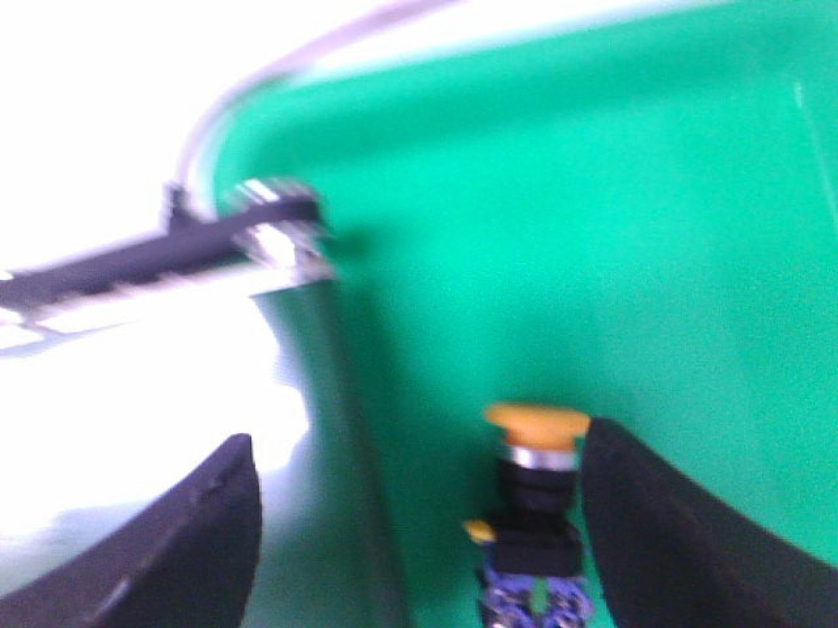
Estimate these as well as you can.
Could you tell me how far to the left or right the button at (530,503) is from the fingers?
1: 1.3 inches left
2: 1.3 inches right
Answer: 2
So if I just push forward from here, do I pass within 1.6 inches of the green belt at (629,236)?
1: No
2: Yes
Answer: 1
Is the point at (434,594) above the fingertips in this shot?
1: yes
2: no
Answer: 2
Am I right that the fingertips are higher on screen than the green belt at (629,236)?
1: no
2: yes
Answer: 1
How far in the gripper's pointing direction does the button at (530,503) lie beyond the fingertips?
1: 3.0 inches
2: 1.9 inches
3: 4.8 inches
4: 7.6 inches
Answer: 1
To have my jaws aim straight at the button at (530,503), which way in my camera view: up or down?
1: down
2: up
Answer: 1
